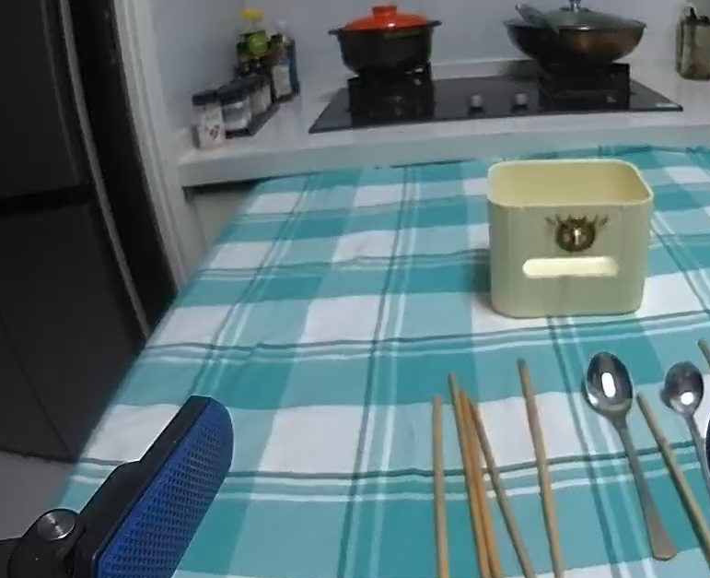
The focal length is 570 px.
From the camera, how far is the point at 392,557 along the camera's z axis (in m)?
0.345

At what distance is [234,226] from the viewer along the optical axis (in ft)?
2.827

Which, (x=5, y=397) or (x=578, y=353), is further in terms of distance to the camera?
(x=5, y=397)

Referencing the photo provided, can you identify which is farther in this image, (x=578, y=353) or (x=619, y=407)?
(x=578, y=353)

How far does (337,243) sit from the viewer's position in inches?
30.07

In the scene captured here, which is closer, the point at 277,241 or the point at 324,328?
the point at 324,328

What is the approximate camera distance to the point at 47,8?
844mm

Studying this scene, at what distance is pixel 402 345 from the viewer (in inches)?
21.54

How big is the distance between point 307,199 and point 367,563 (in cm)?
65.9

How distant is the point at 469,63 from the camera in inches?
55.24

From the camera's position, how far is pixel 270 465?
0.435 m

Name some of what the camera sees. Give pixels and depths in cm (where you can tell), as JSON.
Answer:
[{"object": "larger steel spoon", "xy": [623, 443], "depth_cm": 38.5}, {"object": "teal-and-white checked tablecloth", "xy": [324, 296], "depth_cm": 64.6}, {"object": "cream square plastic utensil holder", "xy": [570, 238], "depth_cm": 49.4}, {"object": "single wooden chopstick", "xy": [697, 520], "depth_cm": 30.5}, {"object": "smaller steel spoon", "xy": [697, 443]}]

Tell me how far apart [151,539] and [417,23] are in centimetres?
118.3

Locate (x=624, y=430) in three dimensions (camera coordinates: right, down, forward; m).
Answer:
(0.204, 0.114, 0.396)

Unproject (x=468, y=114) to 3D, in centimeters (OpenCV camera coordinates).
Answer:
(21.3, -33.6, 104.6)

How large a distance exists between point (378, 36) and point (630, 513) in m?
1.020

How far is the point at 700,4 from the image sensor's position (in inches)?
46.19

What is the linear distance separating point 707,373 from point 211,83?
112.5cm
